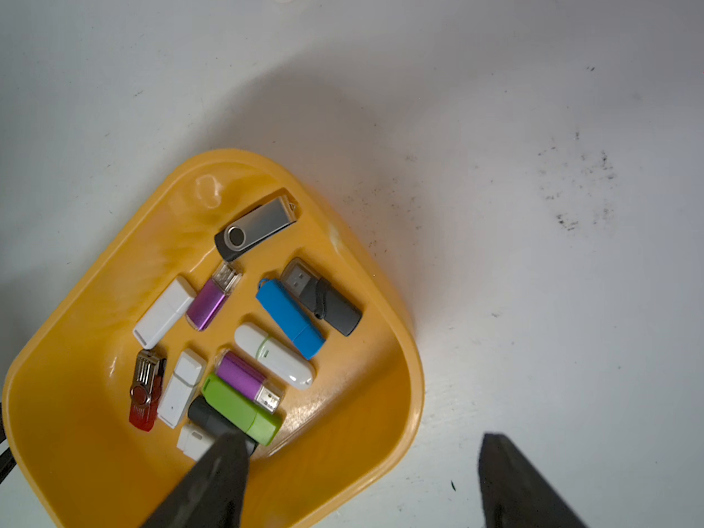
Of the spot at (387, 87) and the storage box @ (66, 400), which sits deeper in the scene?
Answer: The storage box @ (66, 400).
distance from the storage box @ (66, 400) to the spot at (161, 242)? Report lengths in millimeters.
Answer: 140 mm.
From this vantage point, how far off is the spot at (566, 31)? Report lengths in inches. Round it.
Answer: 7 in.
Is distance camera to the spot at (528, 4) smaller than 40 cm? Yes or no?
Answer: Yes.
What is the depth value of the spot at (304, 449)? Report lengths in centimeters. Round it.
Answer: 25 cm.
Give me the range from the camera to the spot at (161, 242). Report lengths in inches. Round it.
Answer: 8 in.
